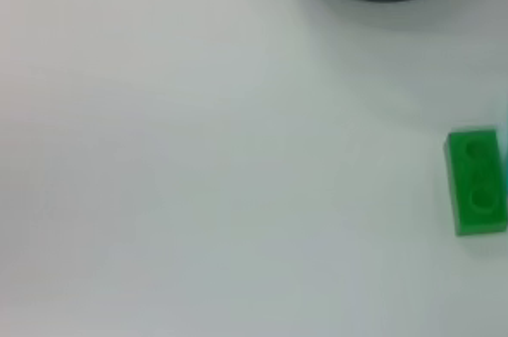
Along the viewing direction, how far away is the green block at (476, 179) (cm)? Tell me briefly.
The z-distance from the camera to the green block at (476, 179) is 33.5 centimetres.
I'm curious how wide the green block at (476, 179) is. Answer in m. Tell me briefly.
For the green block at (476, 179), the width is 0.017 metres.
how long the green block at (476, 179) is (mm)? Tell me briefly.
The real-world length of the green block at (476, 179) comes to approximately 34 millimetres.
